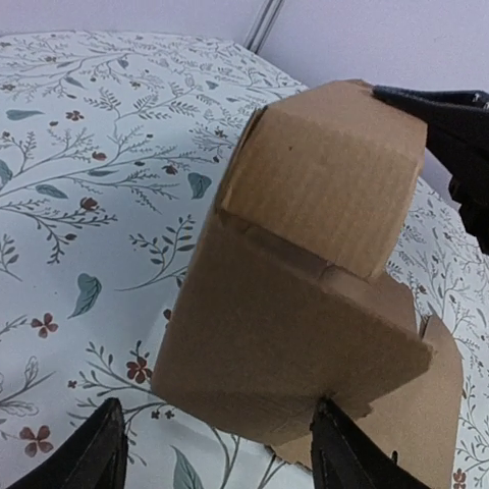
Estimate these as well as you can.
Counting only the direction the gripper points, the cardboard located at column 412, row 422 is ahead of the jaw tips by 5.3 cm.
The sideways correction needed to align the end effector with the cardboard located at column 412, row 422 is 12.6 cm right.
